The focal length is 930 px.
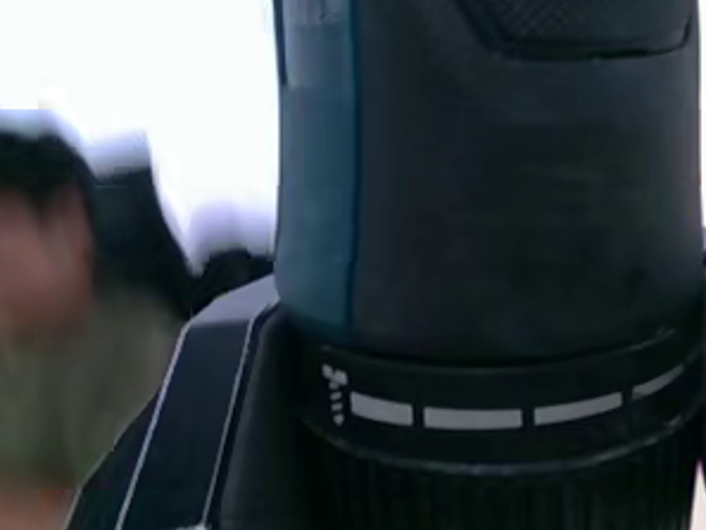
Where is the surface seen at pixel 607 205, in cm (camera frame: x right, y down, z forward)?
(1.9, -0.4, 6.8)

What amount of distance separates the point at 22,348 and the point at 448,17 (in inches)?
41.16

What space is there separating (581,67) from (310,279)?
0.028m

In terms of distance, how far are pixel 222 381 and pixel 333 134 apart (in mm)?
21

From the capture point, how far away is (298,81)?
7.6 cm

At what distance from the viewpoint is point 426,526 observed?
7.7 cm

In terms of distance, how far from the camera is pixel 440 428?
0.073 m

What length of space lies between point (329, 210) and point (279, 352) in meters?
0.014

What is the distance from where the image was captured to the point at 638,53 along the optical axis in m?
0.066

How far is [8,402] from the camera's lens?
3.296 feet

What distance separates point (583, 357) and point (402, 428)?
0.050 ft

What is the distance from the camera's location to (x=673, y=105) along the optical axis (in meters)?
0.069

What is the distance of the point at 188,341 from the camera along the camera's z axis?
0.270 ft

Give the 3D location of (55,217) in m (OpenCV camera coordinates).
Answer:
(-0.335, -0.054, 1.077)

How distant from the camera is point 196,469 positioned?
6.6 centimetres

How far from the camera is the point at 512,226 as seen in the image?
0.222 feet

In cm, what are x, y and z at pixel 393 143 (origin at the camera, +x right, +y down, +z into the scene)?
(0.3, -0.9, 6.9)
